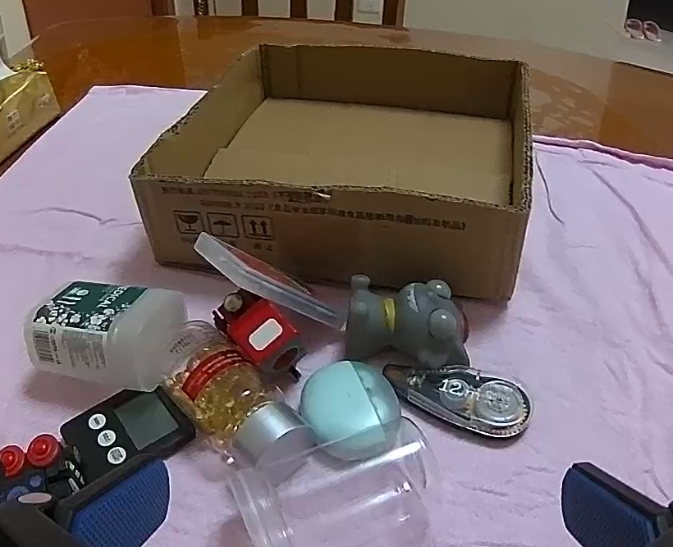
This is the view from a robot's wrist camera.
Question: Judge whether the spot at (608, 41) lies more than 4 m away from the camera. Reply YES or NO.
Answer: NO

Question: So is the spot at (437, 175) further from the camera than 0.7 m, would you say? Reply YES or NO.
Answer: NO

Question: Depth of the spot at (346, 88) minus depth of the spot at (551, 246)?
Answer: 0.137 m

Question: Let me know the depth of the spot at (593, 141).
Answer: 0.550 m

Question: Camera-to-spot at (460, 266) range?
Answer: 0.371 m

Question: What's the distance to the spot at (395, 363) from the camera position?
Answer: 0.355 m

